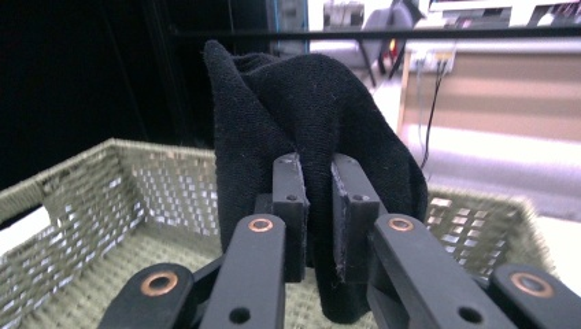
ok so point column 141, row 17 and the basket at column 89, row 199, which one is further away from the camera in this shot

point column 141, row 17

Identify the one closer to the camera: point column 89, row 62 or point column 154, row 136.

point column 89, row 62

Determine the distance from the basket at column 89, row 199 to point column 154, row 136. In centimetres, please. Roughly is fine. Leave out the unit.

113

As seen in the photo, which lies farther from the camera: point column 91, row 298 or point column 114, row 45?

point column 114, row 45

